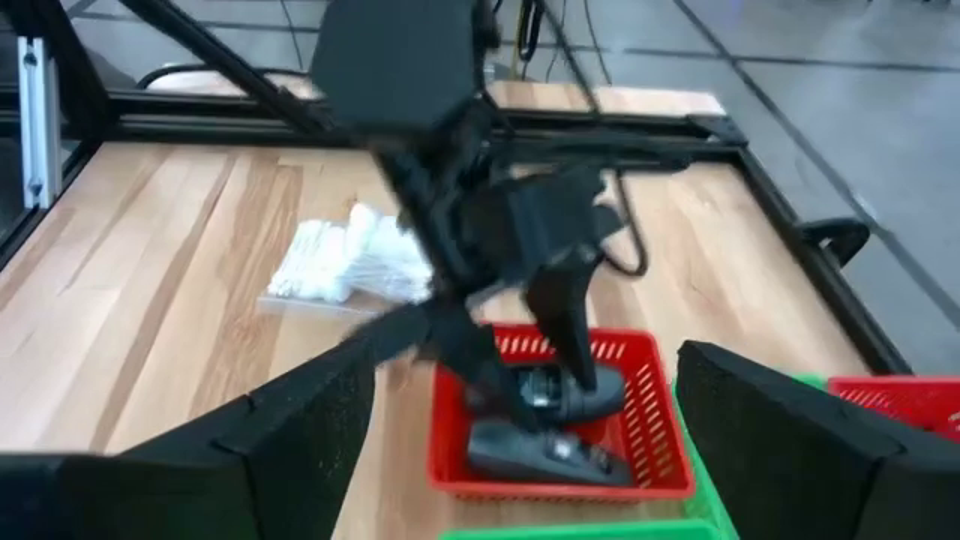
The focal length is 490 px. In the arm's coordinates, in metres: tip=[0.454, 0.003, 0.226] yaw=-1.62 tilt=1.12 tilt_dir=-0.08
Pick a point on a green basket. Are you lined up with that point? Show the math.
Green basket: at (705, 516)
Going straight down, the gripper lands: below the image
Gap right in the image ≈ 0.132 m
Gap up in the image ≈ 0.028 m
Image right, in the arm's axes = (cos(yaw), sin(yaw)) = (cos(-1.62), sin(-1.62)) = (-0.049, -0.999)
Image up, in the arm's axes = (-sin(yaw), cos(yaw)) = (0.999, -0.049)
Move = gap right × image right + gap up × image up = 0.132 × (-0.049, -0.999) + 0.028 × (0.999, -0.049) = (0.022, -0.133) m
Goal = tip + move = (0.454, 0.003) + (0.022, -0.133) = (0.476, -0.130) m
Length of the move = √(0.022² + (-0.133)²) = 0.135 m
Lined up (within 0.02 m)? 0.135 ≥ 0.02, so no
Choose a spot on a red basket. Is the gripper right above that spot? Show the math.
Red basket: at (638, 434)
Going straight down, the gripper lands: below the image
Gap right in the image ≈ 0.115 m
Gap up in the image ≈ 0.090 m
Image right, in the arm's axes = (cos(yaw), sin(yaw)) = (cos(-1.62), sin(-1.62)) = (-0.049, -0.999)
Image up, in the arm's axes = (-sin(yaw), cos(yaw)) = (0.999, -0.049)
Move = gap right × image right + gap up × image up = 0.115 × (-0.049, -0.999) + 0.090 × (0.999, -0.049) = (0.084, -0.119) m
Goal = tip + move = (0.454, 0.003) + (0.084, -0.119) = (0.538, -0.116) m
Length of the move = √(0.084² + (-0.119)²) = 0.146 m
Lined up (within 0.02 m)? 0.146 ≥ 0.02, so no
